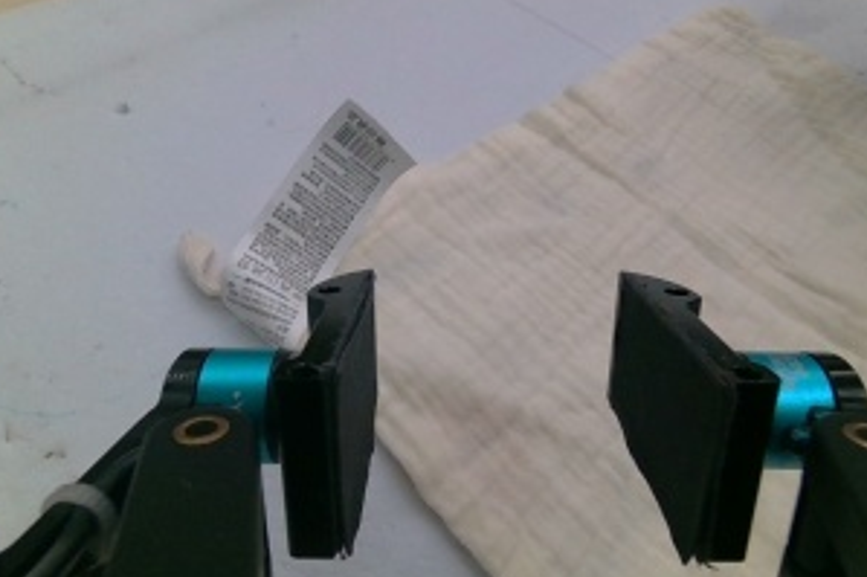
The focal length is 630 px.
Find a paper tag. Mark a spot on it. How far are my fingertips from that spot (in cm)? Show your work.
Where the fingertips would meet: pixel (489, 334), depth ≈ 11.4 cm
Paper tag: pixel (288, 256), depth ≈ 20.6 cm
Ahead = object depth - fingertip depth = 20.6 - 11.4 = 9.2 cm
Right of the fingertips ≈ -5.8 cm
Down from the fingertips ≈ -1.9 cm
Straight-line distance = √(ahead² + right² + down²) = √(9.2² + (-5.8)² + (-1.9)²) = 11.0 cm
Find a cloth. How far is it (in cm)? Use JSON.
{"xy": [717, 172], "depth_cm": 25.9}
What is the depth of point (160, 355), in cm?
18.6
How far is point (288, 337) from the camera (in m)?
0.19
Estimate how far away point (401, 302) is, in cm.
20.6
